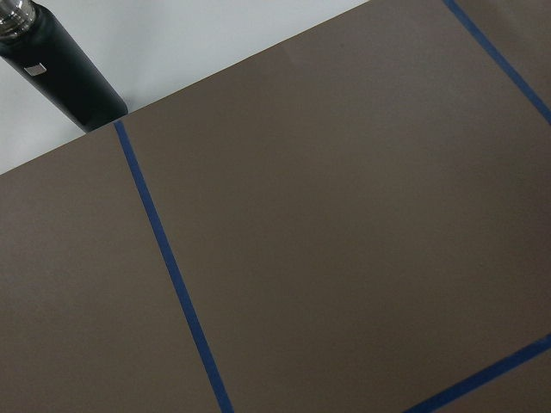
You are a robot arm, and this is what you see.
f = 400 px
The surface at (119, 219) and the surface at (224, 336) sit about 16 cm from each other.
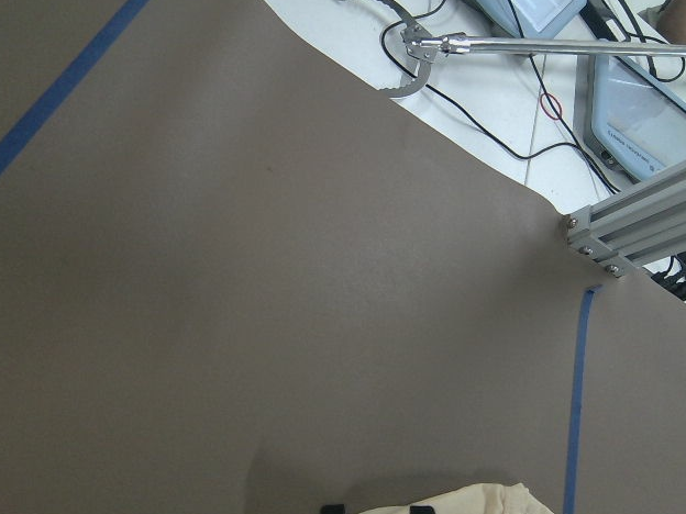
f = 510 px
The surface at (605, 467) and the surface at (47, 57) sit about 45 cm from each other.
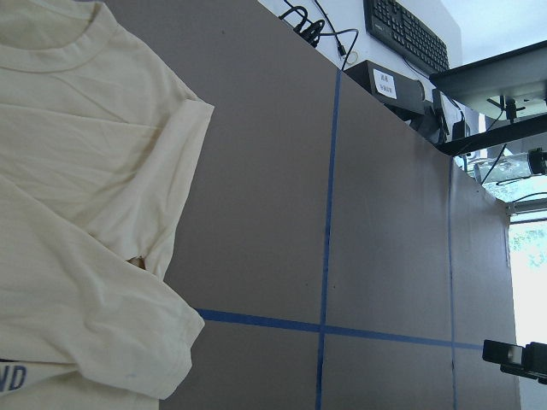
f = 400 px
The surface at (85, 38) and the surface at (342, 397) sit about 50 cm from each other.
